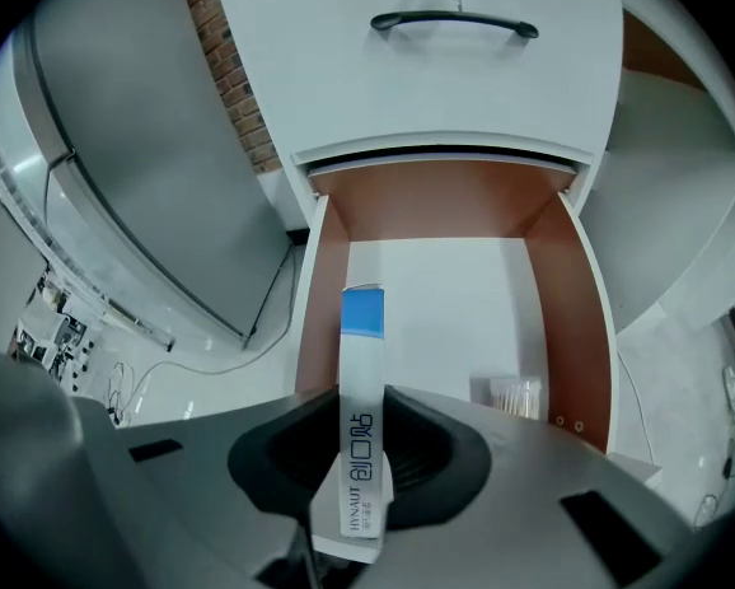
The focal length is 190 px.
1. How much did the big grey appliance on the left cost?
Can't tell from the photo.
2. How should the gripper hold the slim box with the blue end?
Grip it gently by its sides so the thin packaging isn't crushed.
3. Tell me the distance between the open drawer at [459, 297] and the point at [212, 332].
0.621 m.
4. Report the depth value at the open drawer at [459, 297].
0.232 m.
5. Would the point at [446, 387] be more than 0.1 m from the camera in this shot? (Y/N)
Y.
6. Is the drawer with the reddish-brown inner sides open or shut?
It's open.
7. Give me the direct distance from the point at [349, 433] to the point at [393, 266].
0.209 m.
